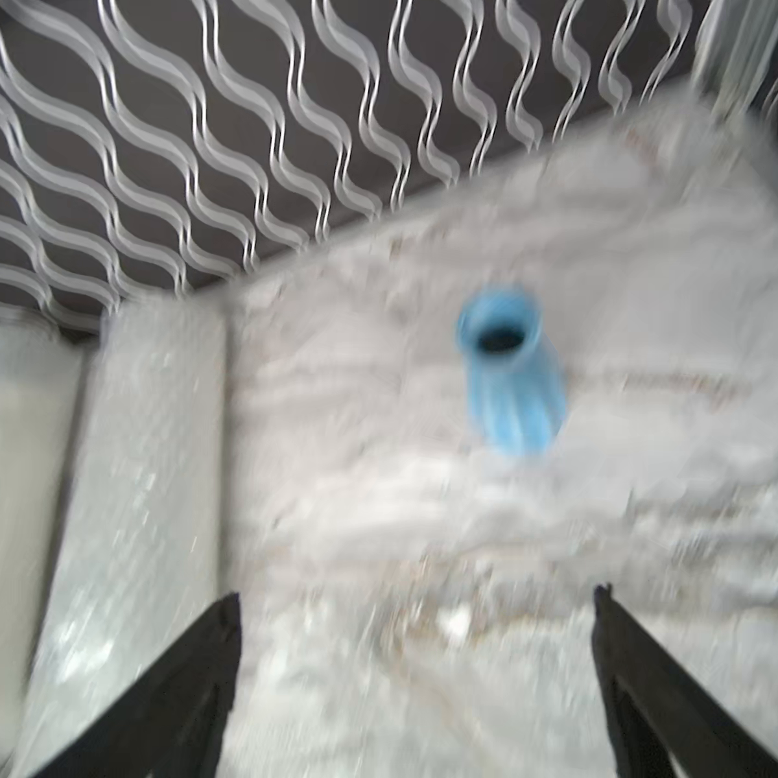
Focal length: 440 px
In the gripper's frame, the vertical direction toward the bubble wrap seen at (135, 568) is down.
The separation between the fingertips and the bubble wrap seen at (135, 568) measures 0.249 m.
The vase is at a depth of 0.216 m.
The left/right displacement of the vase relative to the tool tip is 0.044 m right.
